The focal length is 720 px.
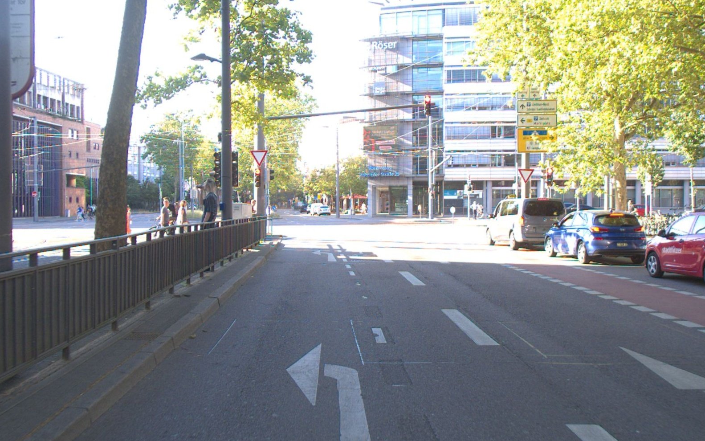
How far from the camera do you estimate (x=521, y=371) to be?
6.86 m

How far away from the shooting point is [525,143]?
36.8 m

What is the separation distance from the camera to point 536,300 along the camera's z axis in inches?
468

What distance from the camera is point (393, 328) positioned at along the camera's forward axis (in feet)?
30.1

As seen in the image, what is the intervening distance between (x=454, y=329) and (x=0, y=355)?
5.53m

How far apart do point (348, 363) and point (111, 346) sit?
2326mm

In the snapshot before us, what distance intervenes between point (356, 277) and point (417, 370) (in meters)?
8.64

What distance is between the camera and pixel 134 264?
8477 millimetres

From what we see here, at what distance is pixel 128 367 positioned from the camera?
6271 millimetres

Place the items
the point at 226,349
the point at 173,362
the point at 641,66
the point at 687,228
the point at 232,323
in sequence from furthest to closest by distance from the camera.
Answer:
the point at 641,66 → the point at 687,228 → the point at 232,323 → the point at 226,349 → the point at 173,362

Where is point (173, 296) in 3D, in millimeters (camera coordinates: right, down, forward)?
(-2582, 1041, 10431)

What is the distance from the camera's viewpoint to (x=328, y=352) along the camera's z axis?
7.72 meters

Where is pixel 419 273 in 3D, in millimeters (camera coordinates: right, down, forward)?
(1535, 1156, 16500)

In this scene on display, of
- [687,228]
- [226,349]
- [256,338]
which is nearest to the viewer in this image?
[226,349]

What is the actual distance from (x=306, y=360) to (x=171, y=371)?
132cm

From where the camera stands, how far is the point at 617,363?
7255 millimetres

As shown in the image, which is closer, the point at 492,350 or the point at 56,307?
the point at 56,307

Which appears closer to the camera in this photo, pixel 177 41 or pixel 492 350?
pixel 492 350

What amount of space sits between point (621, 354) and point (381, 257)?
1384 cm

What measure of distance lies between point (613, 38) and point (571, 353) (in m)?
16.5

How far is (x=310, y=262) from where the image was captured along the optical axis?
19.3m

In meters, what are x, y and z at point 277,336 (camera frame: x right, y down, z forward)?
(-0.89, 1.30, 8.55)

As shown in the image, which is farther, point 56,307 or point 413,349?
point 413,349
